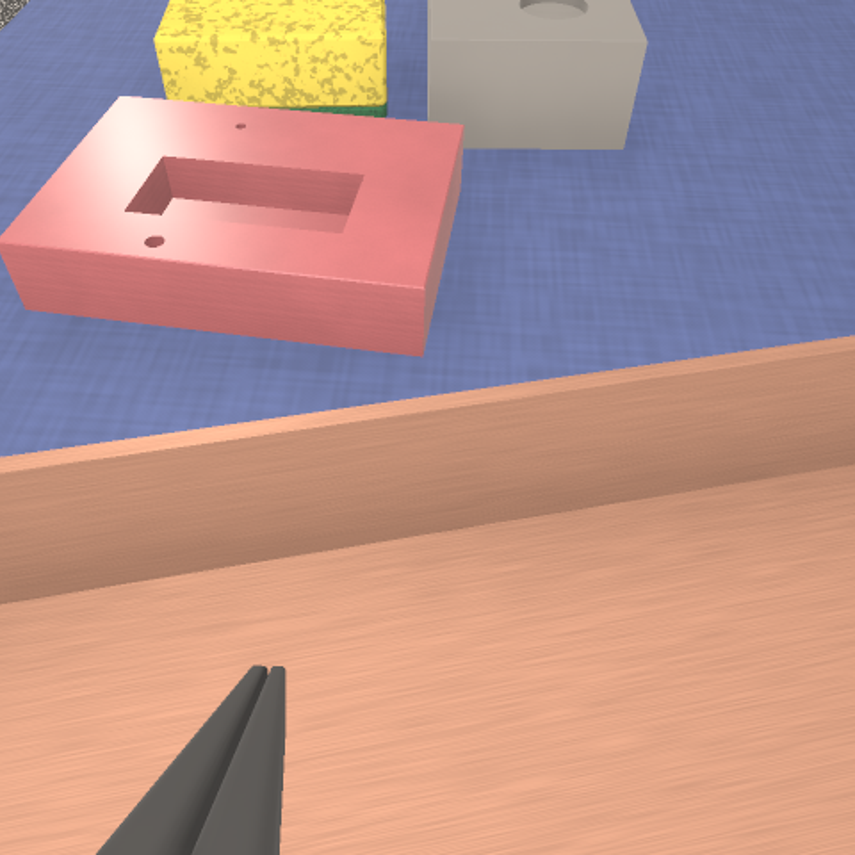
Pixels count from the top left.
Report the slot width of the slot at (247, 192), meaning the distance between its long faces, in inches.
1.5 inches
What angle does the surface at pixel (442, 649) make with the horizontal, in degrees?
0 degrees
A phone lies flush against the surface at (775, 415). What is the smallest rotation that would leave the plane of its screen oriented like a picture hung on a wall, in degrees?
0 degrees
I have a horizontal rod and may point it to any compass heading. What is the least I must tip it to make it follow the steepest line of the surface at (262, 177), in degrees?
90 degrees
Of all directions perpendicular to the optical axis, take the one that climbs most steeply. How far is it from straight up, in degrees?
48 degrees
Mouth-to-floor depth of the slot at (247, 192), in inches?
0.7 inches
